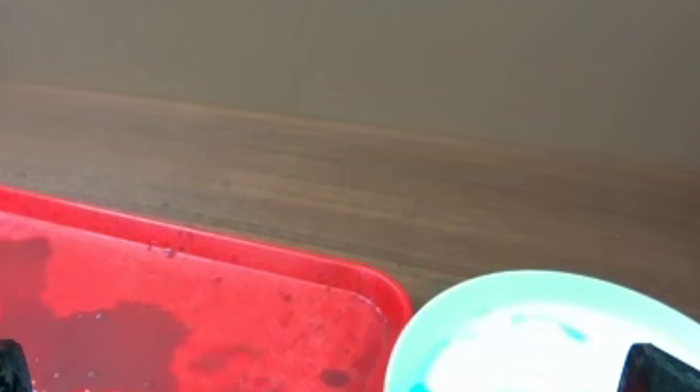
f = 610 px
The red tray @ 200,247 is on the left or the right of the end effector?
Left
Approach-axis distance from fingertips to the red tray @ 200,247, please.
About 29.0 centimeters
